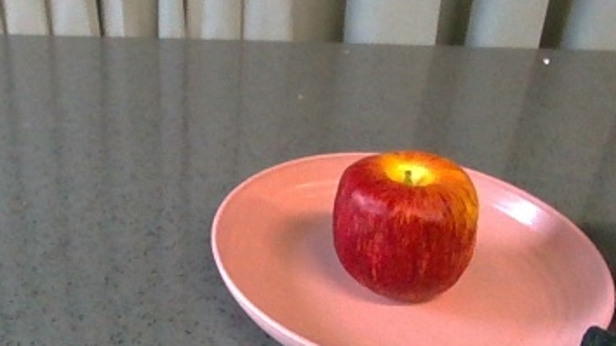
<question>Which way must the plate at (x=300, y=270) move to reach the apple at (x=404, y=225), left or right?</question>
<answer>Right.</answer>
<question>Does the apple at (x=404, y=225) measure over 14 centimeters across? Answer yes or no.</question>
<answer>No.</answer>
